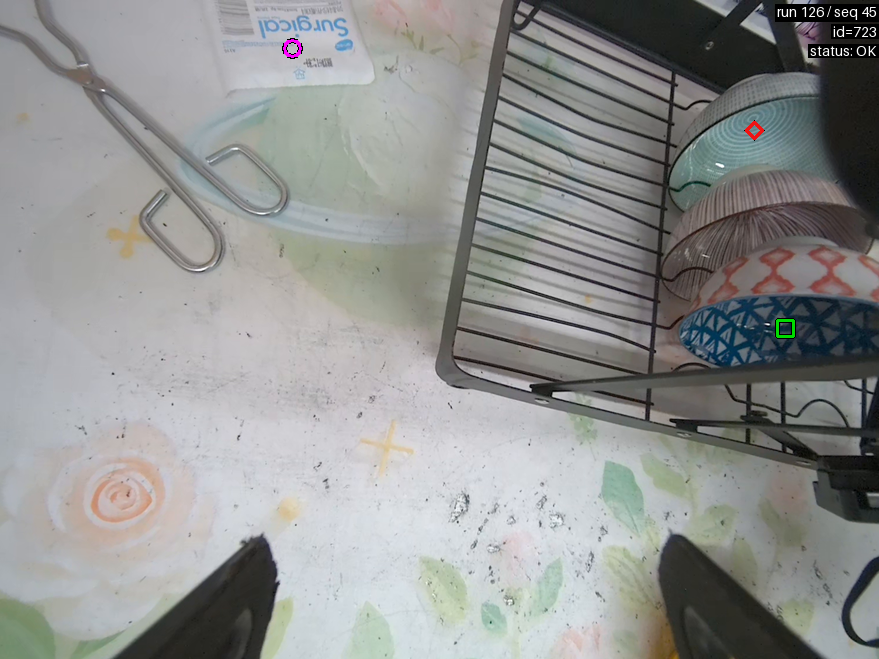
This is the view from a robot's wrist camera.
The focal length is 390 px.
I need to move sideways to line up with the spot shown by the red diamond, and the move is 209 millimeters right.
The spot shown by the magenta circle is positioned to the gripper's left.
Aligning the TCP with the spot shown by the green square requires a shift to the right.
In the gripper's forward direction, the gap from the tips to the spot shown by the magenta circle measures 253 millimeters.
